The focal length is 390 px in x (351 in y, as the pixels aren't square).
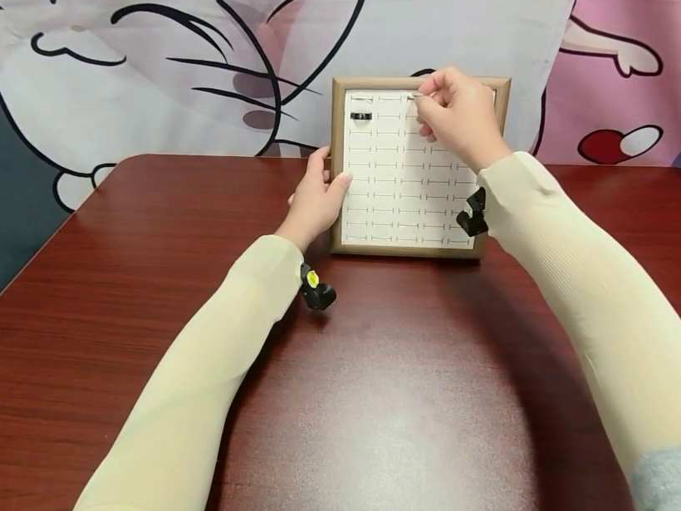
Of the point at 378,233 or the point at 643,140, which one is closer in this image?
the point at 378,233

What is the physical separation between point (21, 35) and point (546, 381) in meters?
0.809

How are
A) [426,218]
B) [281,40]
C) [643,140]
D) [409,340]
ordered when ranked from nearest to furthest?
[409,340] → [426,218] → [281,40] → [643,140]

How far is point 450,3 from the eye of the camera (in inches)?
18.86

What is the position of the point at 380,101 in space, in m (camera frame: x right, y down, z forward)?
(0.046, -0.196, 0.438)

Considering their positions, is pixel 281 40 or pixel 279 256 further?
pixel 281 40

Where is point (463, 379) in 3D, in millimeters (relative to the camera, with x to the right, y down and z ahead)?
(125, 140, 401)

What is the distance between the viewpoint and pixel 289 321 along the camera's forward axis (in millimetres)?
454

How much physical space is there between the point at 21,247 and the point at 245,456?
454 mm

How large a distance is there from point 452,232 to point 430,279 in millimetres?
71

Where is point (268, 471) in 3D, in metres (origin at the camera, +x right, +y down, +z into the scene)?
(-0.063, 0.210, 0.349)

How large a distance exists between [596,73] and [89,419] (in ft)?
2.557

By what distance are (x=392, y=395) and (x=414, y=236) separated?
211 mm

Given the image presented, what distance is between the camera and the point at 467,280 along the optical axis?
0.494 meters

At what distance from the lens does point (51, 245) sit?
21.70 inches

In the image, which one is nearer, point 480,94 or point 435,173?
point 480,94

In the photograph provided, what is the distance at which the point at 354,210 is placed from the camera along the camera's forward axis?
0.488m

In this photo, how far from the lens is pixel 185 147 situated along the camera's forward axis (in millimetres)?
693

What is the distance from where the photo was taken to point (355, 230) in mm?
497

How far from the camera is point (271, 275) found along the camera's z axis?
1.229ft

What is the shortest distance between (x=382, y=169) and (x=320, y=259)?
0.157 meters

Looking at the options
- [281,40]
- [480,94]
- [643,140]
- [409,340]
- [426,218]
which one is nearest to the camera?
[480,94]

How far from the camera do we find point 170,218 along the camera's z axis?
60.2 cm
